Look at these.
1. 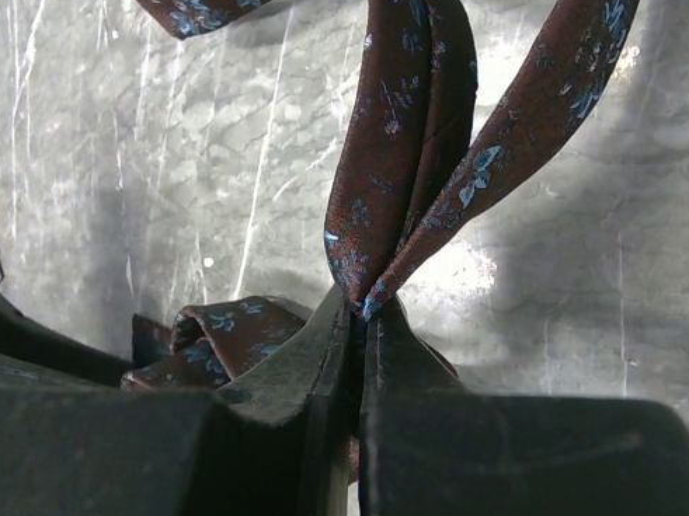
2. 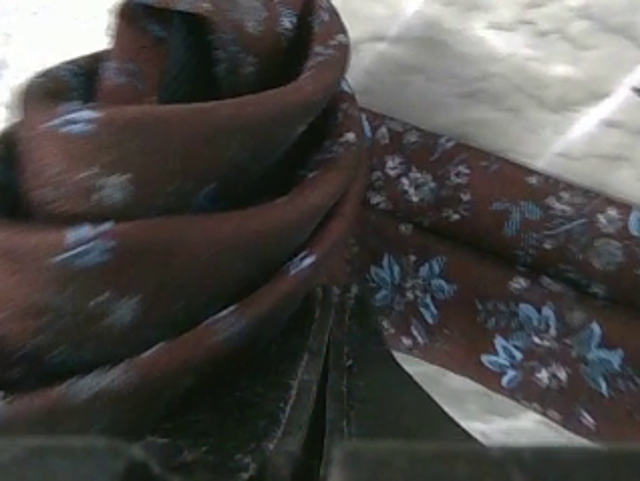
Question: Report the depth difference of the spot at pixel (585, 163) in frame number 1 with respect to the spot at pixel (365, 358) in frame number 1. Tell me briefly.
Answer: By about 54 millimeters.

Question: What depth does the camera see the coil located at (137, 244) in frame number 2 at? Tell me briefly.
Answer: The camera is 87 millimeters from the coil located at (137, 244) in frame number 2.

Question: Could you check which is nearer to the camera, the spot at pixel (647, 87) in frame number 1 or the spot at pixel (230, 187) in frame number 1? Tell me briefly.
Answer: That's the spot at pixel (647, 87) in frame number 1.

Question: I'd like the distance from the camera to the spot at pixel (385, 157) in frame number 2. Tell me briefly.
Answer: Around 157 millimeters.

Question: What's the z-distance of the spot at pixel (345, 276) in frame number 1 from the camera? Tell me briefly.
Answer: 118 millimeters from the camera.

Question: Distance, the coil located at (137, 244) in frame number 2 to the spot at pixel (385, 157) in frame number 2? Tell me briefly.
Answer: Approximately 79 millimeters.

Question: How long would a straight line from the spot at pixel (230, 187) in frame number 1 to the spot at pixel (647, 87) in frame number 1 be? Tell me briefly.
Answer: It's about 182 millimeters.

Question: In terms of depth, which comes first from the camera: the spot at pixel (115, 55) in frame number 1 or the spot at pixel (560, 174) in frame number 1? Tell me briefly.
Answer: I'd say the spot at pixel (560, 174) in frame number 1.

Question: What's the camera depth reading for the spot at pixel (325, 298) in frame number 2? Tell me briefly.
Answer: Maybe 133 millimeters.

